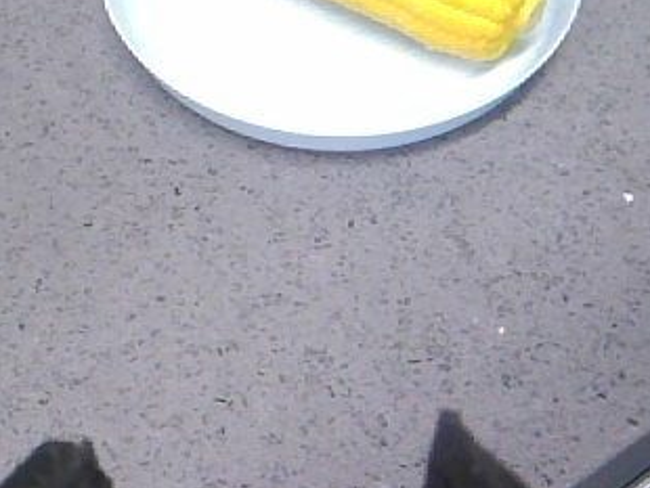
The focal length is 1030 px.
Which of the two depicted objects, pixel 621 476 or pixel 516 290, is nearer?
pixel 621 476

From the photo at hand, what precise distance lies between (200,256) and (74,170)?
59 mm

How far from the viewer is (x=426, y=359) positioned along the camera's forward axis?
1.065ft

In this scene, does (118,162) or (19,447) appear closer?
(19,447)

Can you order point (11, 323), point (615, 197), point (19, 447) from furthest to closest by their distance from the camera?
point (615, 197) > point (11, 323) > point (19, 447)

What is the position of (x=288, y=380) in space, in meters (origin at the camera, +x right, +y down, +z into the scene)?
(-0.011, 0.043, 0.319)

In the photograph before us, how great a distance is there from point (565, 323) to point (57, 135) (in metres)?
0.190

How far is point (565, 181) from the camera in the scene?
0.366 m

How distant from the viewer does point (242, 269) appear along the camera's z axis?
341mm

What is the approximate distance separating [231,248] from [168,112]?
6.5cm

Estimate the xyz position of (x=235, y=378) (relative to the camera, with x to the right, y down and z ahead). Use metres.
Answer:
(-0.028, 0.042, 0.319)

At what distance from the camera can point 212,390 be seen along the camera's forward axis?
0.316 m

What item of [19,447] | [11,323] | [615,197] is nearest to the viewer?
[19,447]

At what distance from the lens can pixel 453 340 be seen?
329mm

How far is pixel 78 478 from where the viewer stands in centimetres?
11.0

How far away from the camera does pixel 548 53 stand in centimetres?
37.6

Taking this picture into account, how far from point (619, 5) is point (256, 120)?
6.28 inches

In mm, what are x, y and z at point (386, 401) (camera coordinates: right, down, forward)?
(19, 48, 316)

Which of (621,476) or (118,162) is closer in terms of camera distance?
(621,476)

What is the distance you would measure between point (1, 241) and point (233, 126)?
90mm

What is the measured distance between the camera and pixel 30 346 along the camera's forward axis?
0.323 metres

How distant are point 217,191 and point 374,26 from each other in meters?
0.095

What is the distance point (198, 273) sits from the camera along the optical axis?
1.115ft
